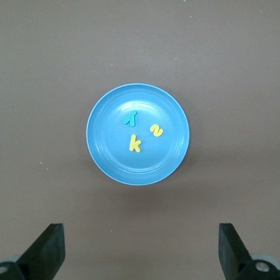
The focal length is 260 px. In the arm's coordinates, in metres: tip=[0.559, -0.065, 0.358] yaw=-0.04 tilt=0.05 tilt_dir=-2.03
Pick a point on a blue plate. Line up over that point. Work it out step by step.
Blue plate: pixel (103, 154)
Going straight down, the gripper lands at: (157, 138)
Offset right in the image ≈ -0.107 m
Offset up in the image ≈ -0.030 m
Image right, in the arm's axes = (cos(yaw), sin(yaw)) = (cos(-0.04), sin(-0.04)) = (0.999, -0.040)
Image up, in the arm's axes = (-sin(yaw), cos(yaw)) = (0.040, 0.999)
Move = offset right * image right + offset up * image up = -0.107 * (0.999, -0.040) + (-0.030) * (0.040, 0.999) = (-0.108, -0.026) m
Goal = tip + move = (0.559, -0.065) + (-0.108, -0.026) = (0.451, -0.091) m
Distance to move = sqrt((-0.108)^2 + (-0.026)^2) = 0.111 m
Lined up already (within 0.02 m)? 0.111 >= 0.02, so no
